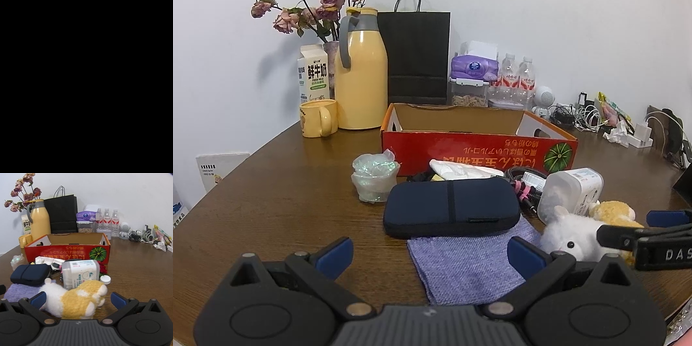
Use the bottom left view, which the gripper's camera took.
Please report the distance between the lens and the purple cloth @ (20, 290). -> 21 centimeters
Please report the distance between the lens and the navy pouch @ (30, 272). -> 23 centimeters
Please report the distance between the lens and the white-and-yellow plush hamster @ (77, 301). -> 13 centimeters
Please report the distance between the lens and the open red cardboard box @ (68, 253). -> 34 centimeters
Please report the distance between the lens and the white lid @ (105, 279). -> 26 centimeters
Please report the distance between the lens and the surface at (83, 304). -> 13 centimeters
